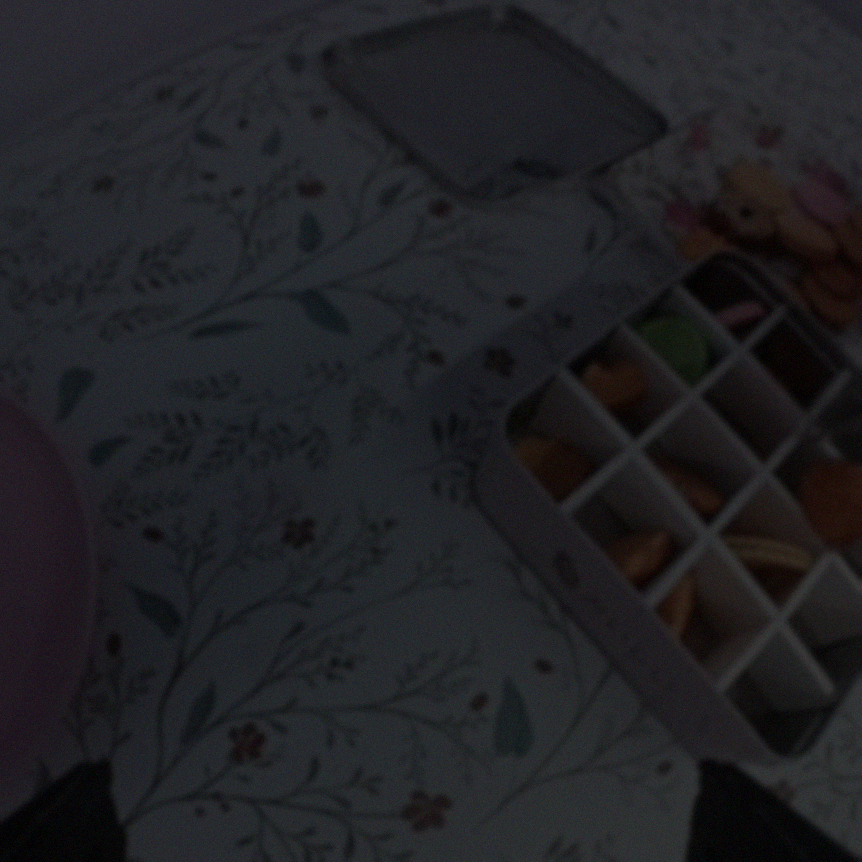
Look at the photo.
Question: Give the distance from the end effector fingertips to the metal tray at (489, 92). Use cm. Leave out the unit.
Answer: 44.4

